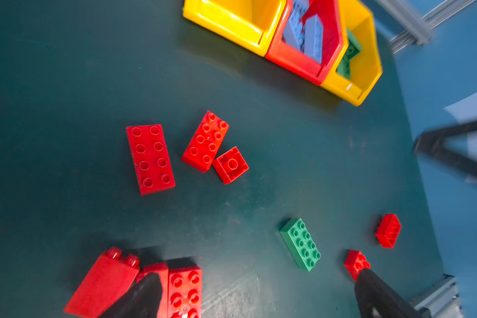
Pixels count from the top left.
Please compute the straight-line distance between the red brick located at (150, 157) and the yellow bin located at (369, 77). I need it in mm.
approx 411 mm
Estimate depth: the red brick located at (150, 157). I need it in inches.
The camera is 7.6 in from the red brick located at (150, 157).
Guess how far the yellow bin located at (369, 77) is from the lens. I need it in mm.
381 mm, roughly.
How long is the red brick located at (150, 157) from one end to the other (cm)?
Roughly 6.5 cm at its longest.
